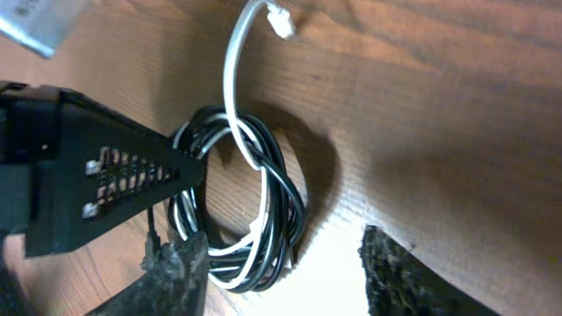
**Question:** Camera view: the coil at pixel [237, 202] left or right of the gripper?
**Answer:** I'm going with left.

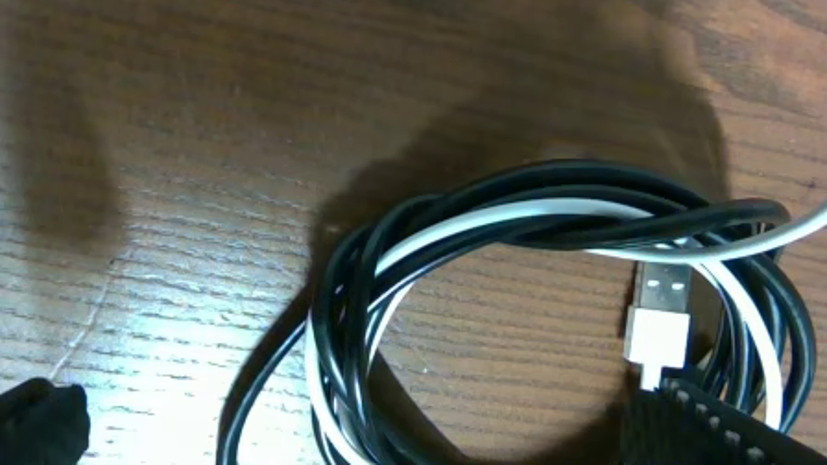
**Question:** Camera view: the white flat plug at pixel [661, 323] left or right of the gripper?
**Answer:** I'm going with right.

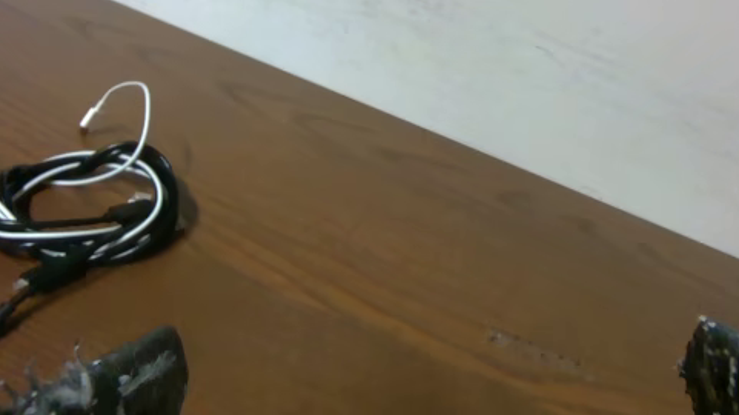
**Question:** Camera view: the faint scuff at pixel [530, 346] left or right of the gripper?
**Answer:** I'm going with right.

